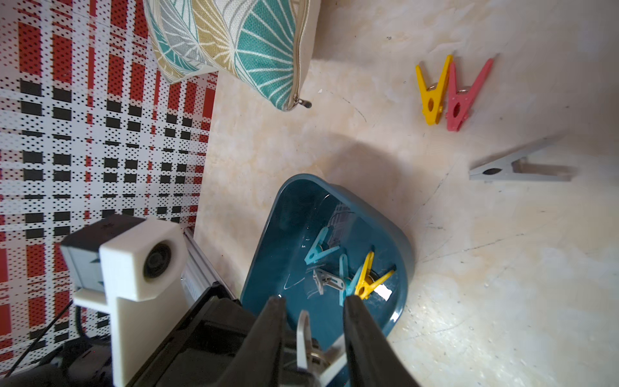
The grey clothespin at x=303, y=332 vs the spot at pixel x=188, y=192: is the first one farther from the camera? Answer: no
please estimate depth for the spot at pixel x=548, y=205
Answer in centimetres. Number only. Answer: 15.7
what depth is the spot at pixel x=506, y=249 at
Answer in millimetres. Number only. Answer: 172
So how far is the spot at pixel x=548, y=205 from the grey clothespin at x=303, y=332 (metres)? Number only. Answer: 0.191
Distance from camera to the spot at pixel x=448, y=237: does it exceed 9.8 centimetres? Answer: yes
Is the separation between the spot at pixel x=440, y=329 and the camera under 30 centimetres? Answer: yes
